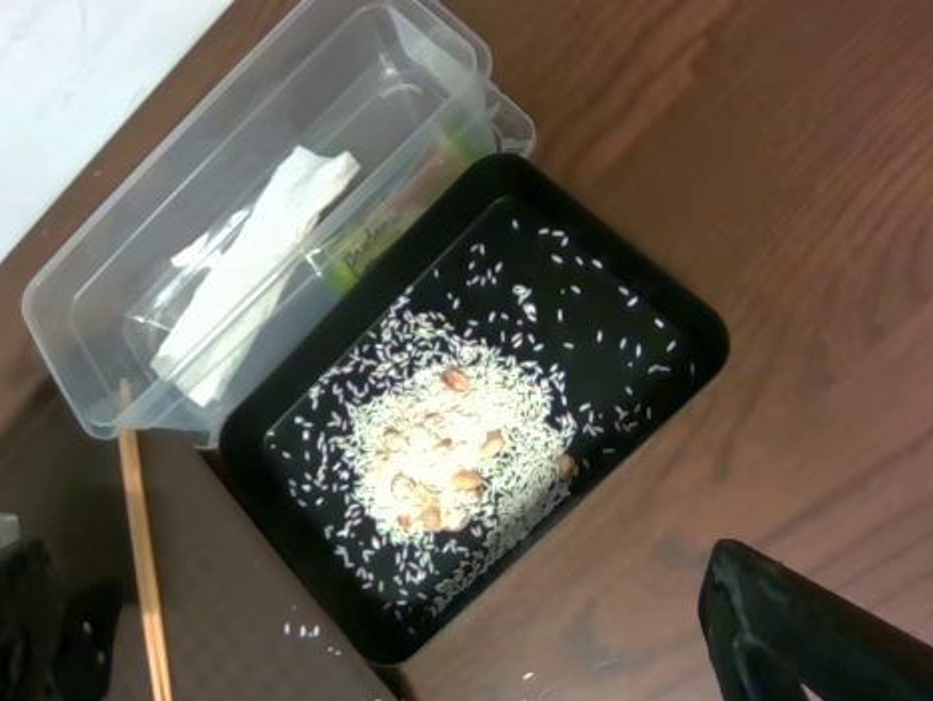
If arms enter from the left and right edges of the photo and the nearer arm always does the grasp, should the left arm take the black tray at (629, 303)? -> no
To keep a napkin apart from the black tray at (629, 303), which side of the photo, right or left, should it be placed on? -> left
